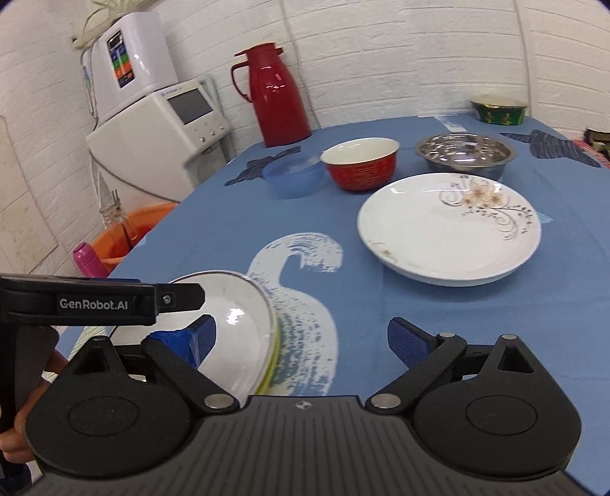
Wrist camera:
- which is deeper the floral white plate at 450,229 or the surface at 288,144
- the surface at 288,144
- Quick one: depth of the surface at 318,278?
- 27 centimeters
- Estimate the camera's range to the surface at 333,217.
- 35 centimeters
- How far does the camera sit from the white dispenser at 164,126?
- 65 centimeters
- Order the surface at 183,303 and the surface at 483,115 by distance to the camera: which is closest?
- the surface at 183,303
- What's the length of the vector from the floral white plate at 450,229 to the surface at 136,96?
- 84 centimeters
- What is the depth value of the surface at 136,96?
- 63 centimeters
